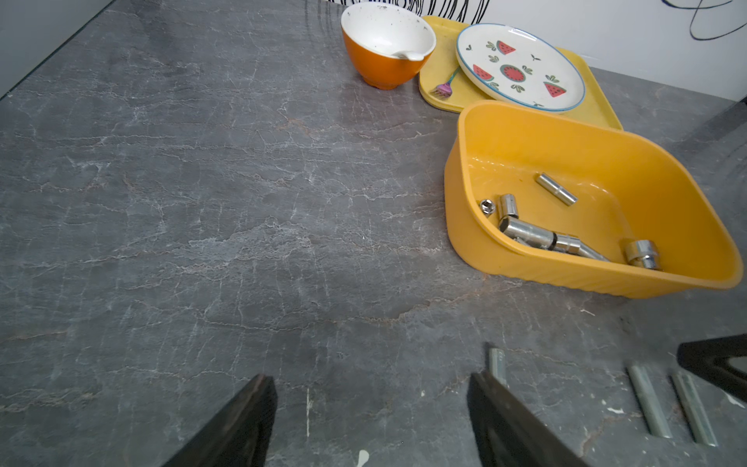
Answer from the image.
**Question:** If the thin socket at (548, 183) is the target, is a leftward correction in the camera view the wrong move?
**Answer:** Yes.

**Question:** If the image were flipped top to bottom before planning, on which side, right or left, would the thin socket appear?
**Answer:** Right.

